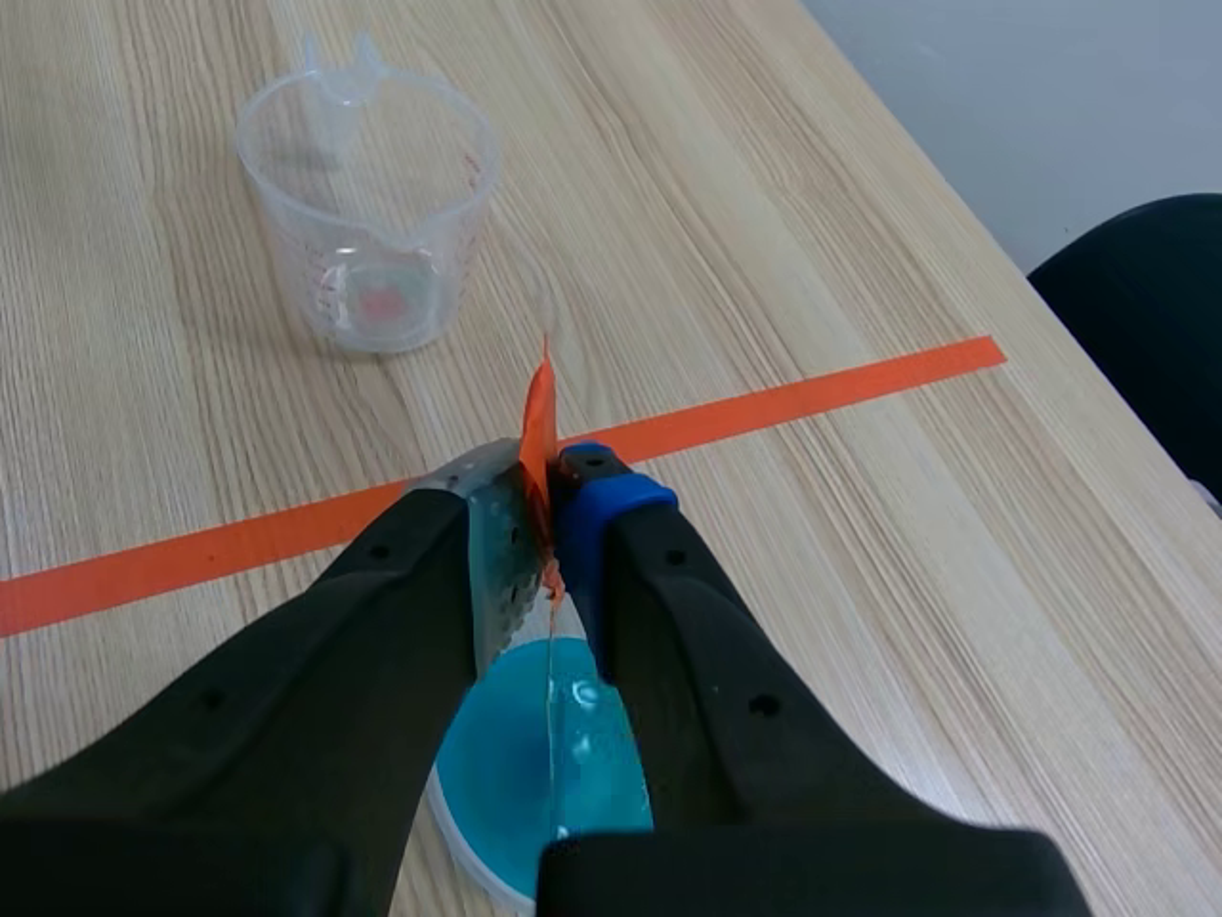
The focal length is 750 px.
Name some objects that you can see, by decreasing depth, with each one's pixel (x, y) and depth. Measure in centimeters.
black chair: [1140, 293], 48.5 cm
clear plastic measuring cup: [373, 180], 36.8 cm
orange tape strip: [69, 591], 25.5 cm

